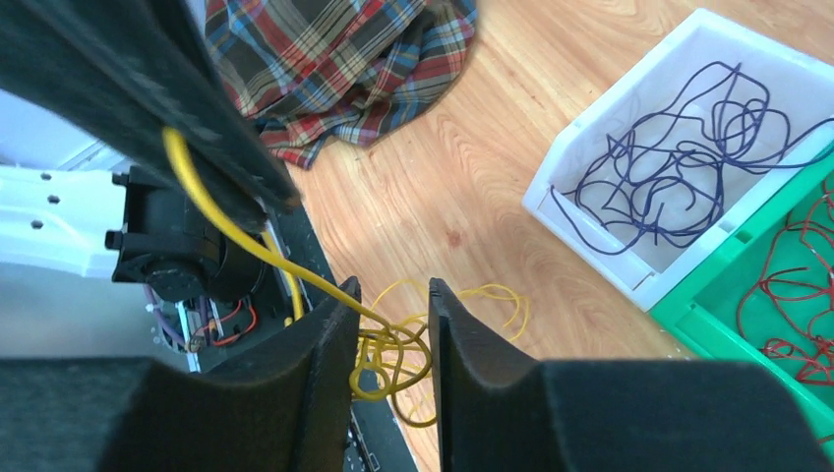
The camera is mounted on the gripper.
**Question:** Is the plaid cloth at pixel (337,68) rightward of where the gripper currently is?
**Answer:** no

**Question:** Fingertips: closer than 0.5 m to the white bin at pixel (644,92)?
**Answer:** yes

**Question:** how far do I still have to push forward to be even with the plaid cloth
(Unit: m) Use a full sentence.
**Answer:** Along the tool axis, the plaid cloth sits beyond the tool tip by 0.297 m.

